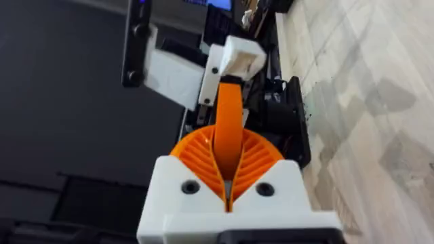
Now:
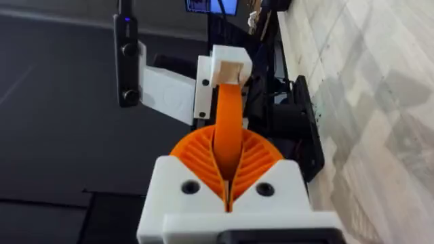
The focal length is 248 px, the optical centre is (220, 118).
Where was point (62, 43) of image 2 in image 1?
[46, 18]
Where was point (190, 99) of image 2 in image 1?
[195, 86]
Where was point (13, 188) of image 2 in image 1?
out of view
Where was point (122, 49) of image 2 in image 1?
[134, 29]
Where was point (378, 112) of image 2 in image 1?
[367, 115]
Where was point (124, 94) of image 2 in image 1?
[129, 74]
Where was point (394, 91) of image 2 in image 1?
[383, 98]
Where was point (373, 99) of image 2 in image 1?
[363, 103]
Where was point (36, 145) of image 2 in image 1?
[9, 121]
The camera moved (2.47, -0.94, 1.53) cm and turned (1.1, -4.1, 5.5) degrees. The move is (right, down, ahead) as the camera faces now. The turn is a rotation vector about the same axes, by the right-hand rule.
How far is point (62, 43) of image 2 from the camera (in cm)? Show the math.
Same point in image 1: (46, 18)
Lens distortion: small
Without the rotation = (46, 18) rotated by (-1.1, 4.1, -5.5) degrees = (64, 43)
Disparity in x = 64 - 62 = 2 px, too small to triangulate
Estimated depth ≈ 338.0 cm
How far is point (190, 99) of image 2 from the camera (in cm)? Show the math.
Same point in image 1: (195, 86)
Lens distortion: small
Without the rotation = (195, 86) rotated by (-1.1, 4.1, -5.5) degrees = (210, 93)
Disparity in x = 210 - 190 = 20 px
Pixels from centre = 210 - 220 = -10 px
Depth = (focal length · move right - pixels from centre · move ahead) / disparity = (248 · 2.47 - (-10) · 1.53) / 20 = (612.56 - (-15.3)) / 20 = 627.86 / 20 = 31.4 cm
